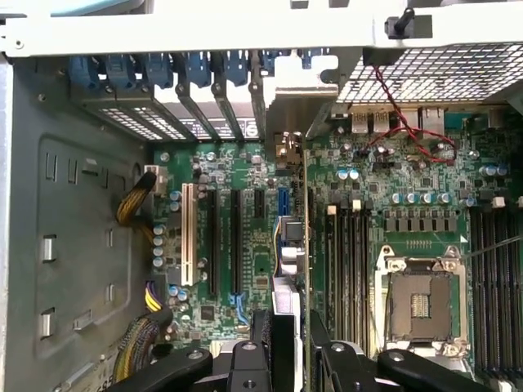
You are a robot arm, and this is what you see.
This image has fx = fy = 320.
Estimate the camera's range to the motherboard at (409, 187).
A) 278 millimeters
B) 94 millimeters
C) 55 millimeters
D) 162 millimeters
A
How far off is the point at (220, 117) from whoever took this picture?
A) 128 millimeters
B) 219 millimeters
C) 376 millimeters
B
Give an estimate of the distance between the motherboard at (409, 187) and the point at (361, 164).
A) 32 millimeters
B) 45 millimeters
B
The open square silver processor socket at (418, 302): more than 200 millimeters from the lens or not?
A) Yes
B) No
A
